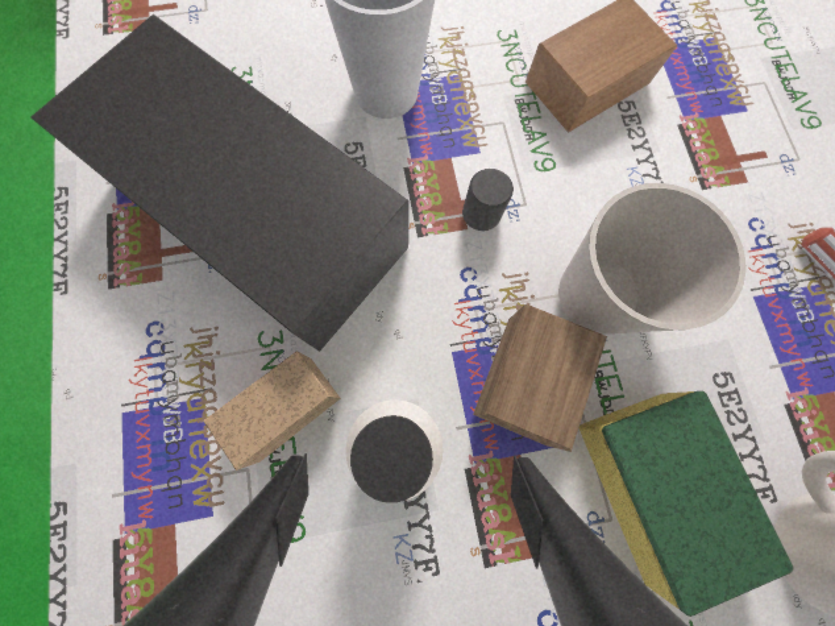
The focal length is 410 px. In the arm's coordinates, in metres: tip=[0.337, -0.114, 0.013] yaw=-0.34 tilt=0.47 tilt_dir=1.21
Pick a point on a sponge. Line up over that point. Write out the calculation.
Sponge: pixel (685, 501)
Spot straight below the gripper: (410, 473)
Gap right in the image ≈ 0.146 m
Gap up in the image ≈ -0.024 m
Image right, in the arm's axes = (cos(yaw), sin(yaw)) = (cos(-0.34), sin(-0.34)) = (0.943, -0.333)
Image up, in the arm's axes = (-sin(yaw), cos(yaw)) = (0.333, 0.943)
Move = gap right × image right + gap up × image up = 0.146 × (0.943, -0.333) + (-0.024) × (0.333, 0.943) = (0.130, -0.071) m
Goal = tip + move = (0.337, -0.114) + (0.130, -0.071) = (0.467, -0.185) m
Length of the move = √(0.130² + (-0.071)²) = 0.148 m
Lined up to begin with (within 0.02 m)? 0.148 ≥ 0.02, so no
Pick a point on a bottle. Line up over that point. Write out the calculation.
Bottle: pixel (394, 451)
Spot straight below the gripper: (410, 473)
Gap right in the image ≈ -0.006 m
Gap up in the image ≈ 0.007 m
Image right, in the arm's axes = (cos(yaw), sin(yaw)) = (cos(-0.34), sin(-0.34)) = (0.943, -0.333)
Image up, in the arm's axes = (-sin(yaw), cos(yaw)) = (0.333, 0.943)
Move = gap right × image right + gap up × image up = -0.006 × (0.943, -0.333) + 0.007 × (0.333, 0.943) = (-0.003, 0.009) m
Goal = tip + move = (0.337, -0.114) + (-0.003, 0.009) = (0.334, -0.105) m
Length of the move = √((-0.003)² + 0.009²) = 0.009 m
Lined up to begin with (within 0.02 m)? 0.009 < 0.02, so yes
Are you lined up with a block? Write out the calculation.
Block: pixel (541, 377)
Spot straight below the gripper: (410, 473)
Gap right in the image ≈ 0.073 m
Gap up in the image ≈ 0.040 m
Image right, in the arm's axes = (cos(yaw), sin(yaw)) = (cos(-0.34), sin(-0.34)) = (0.943, -0.333)
Image up, in the arm's axes = (-sin(yaw), cos(yaw)) = (0.333, 0.943)
Move = gap right × image right + gap up × image up = 0.073 × (0.943, -0.333) + 0.040 × (0.333, 0.943) = (0.082, 0.013) m
Goal = tip + move = (0.337, -0.114) + (0.082, 0.013) = (0.419, -0.101) m
Length of the move = √(0.082² + 0.013²) = 0.083 m
Lined up (within 0.02 m)? 0.083 ≥ 0.02, so no
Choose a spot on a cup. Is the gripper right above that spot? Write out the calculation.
Cup: pixel (653, 264)
Spot straight below the gripper: (410, 473)
Gap right in the image ≈ 0.154 m
Gap up in the image ≈ 0.113 m
Image right, in the arm's axes = (cos(yaw), sin(yaw)) = (cos(-0.34), sin(-0.34)) = (0.943, -0.333)
Image up, in the arm's axes = (-sin(yaw), cos(yaw)) = (0.333, 0.943)
Move = gap right × image right + gap up × image up = 0.154 × (0.943, -0.333) + 0.113 × (0.333, 0.943) = (0.183, 0.055) m
Goal = tip + move = (0.337, -0.114) + (0.183, 0.055) = (0.520, -0.059) m
Length of the move = √(0.183² + 0.055²) = 0.191 m
Lined up (within 0.02 m)? 0.191 ≥ 0.02, so no
